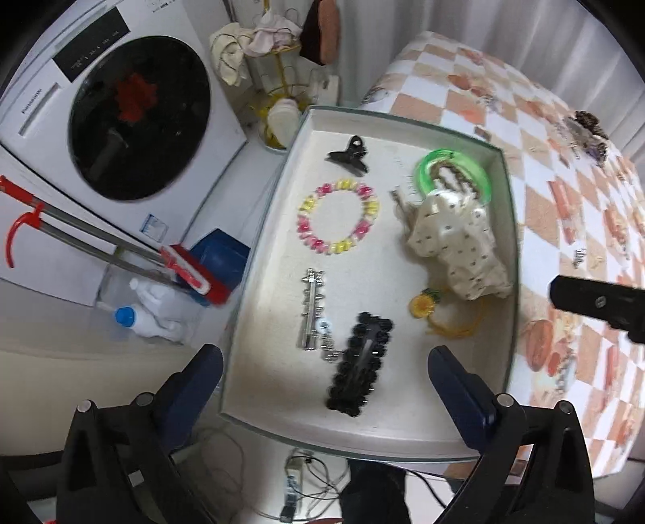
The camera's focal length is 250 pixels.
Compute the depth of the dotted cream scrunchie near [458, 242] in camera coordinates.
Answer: 15.2 cm.
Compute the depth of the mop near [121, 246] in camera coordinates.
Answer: 41.4 cm.
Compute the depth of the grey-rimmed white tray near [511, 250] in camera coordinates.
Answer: 17.1 cm.
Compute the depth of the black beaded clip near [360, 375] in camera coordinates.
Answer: 17.4 cm.
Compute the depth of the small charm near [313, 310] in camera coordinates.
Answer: 19.4 cm.
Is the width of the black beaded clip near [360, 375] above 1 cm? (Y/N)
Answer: Y.
